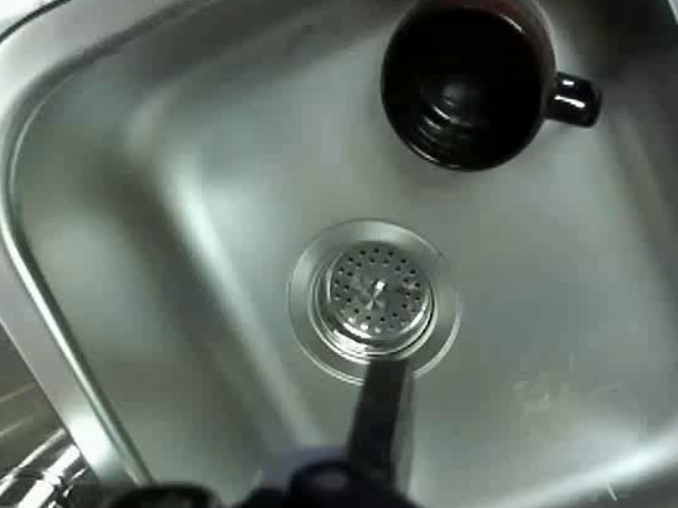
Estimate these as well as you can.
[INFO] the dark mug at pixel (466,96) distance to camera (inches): 19.2
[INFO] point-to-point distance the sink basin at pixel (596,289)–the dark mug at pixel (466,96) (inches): 7.8
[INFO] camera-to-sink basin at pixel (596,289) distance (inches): 24.1
